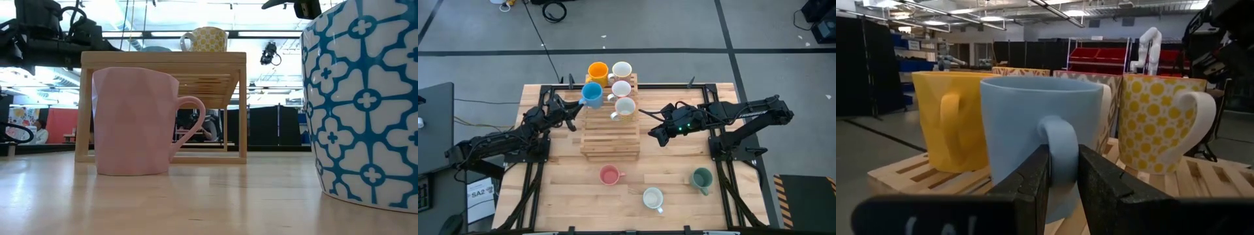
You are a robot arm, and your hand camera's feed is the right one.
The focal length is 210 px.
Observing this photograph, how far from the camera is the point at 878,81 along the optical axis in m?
3.775

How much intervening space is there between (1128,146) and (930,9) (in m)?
6.283

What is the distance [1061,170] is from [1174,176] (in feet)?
0.637

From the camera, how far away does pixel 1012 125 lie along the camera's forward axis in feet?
0.374

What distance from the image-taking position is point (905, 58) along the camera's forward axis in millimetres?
4615

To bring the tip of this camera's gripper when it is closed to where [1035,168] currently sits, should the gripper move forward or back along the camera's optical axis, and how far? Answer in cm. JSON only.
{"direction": "back", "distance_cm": 3.2}

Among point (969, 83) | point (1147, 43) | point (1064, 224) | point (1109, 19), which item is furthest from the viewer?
point (1109, 19)

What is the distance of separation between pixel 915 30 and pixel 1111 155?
20.512ft

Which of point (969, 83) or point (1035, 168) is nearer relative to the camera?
point (1035, 168)

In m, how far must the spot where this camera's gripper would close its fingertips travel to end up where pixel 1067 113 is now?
0.022

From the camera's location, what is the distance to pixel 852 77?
11.417ft

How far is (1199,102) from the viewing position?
7.00 inches

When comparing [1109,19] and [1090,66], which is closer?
[1090,66]

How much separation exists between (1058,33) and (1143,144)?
5377 millimetres

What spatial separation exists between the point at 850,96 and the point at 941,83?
4.624 m

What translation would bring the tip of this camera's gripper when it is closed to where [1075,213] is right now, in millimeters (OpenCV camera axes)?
(13, 55, 57)

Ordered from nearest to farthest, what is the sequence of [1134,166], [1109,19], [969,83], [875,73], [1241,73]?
[969,83] < [1134,166] < [1241,73] < [875,73] < [1109,19]

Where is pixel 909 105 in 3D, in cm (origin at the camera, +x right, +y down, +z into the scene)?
(-301.4, -30.9, 461.8)

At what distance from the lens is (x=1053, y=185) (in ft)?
0.311

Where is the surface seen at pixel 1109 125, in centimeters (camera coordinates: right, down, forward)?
(7.4, 0.7, 24.9)

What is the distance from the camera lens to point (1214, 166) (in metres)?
0.264

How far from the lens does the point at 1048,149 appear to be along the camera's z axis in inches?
3.83

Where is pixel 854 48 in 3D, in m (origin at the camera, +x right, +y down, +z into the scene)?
(-3.155, -1.166, 3.446)

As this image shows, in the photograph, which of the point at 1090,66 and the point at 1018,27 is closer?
the point at 1090,66

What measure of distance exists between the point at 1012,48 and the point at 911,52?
2298 mm

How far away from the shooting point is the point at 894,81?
13.347 ft

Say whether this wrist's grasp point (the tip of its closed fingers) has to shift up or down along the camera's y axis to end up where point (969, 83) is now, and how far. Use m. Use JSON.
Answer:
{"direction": "up", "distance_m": 0.051}
